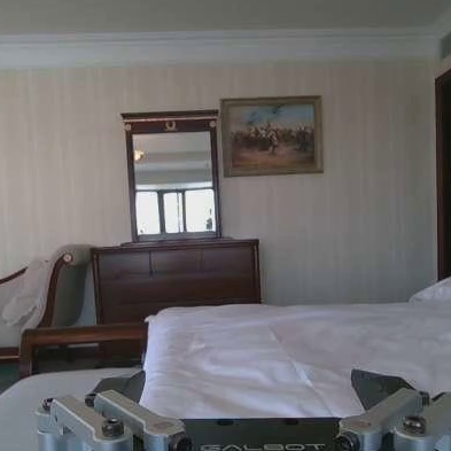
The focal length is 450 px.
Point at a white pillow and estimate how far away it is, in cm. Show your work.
Pixel: (20, 309)
Edges: (10, 325), (47, 261)
Span in the image = sqrt((47 - 10)^2 + (325 - 261)^2) = 74 px
True span: about 52.3 cm
Distance = focal length * true span / span in the image = 450 * 52.3 / 74 = 318.0 cm
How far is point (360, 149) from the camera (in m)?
3.602
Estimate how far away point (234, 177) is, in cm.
354.8
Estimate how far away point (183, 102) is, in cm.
348.3
